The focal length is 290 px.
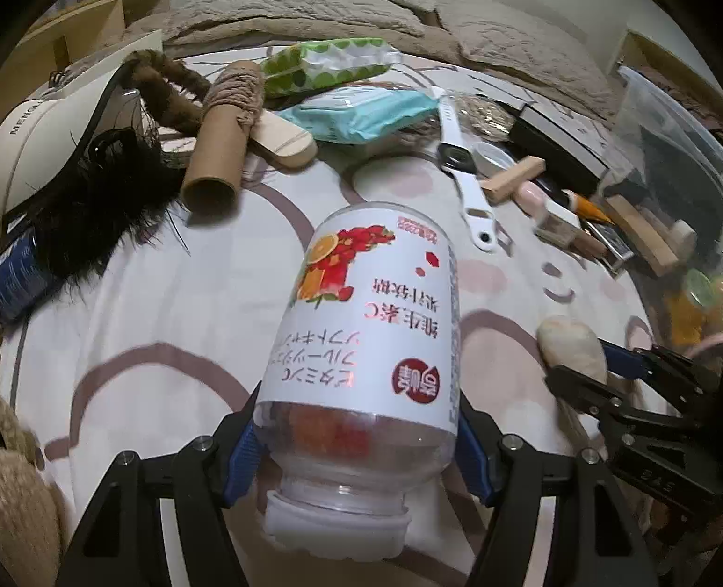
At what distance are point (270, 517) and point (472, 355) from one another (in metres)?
0.126

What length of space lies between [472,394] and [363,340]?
0.298 ft

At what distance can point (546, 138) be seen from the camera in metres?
0.231

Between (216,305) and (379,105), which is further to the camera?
(379,105)

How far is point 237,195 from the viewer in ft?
0.568

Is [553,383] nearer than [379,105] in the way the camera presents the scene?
Yes

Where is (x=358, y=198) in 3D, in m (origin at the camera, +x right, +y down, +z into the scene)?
(-0.002, -0.069, 0.202)

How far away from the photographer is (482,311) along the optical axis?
0.534ft

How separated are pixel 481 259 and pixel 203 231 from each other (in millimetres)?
190

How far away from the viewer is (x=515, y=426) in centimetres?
12.7

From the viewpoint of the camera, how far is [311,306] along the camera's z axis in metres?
0.086

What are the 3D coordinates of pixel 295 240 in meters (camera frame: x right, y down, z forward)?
(-0.040, -0.033, 0.173)

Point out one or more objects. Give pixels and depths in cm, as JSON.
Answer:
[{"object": "plastic jar", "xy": [371, 318], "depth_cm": 8.0}]

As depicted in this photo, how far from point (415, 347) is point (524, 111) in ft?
0.997

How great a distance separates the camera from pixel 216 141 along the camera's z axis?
16.3 centimetres

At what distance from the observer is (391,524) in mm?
62

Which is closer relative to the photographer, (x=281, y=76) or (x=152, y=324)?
(x=152, y=324)

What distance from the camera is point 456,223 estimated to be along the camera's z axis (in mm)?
203
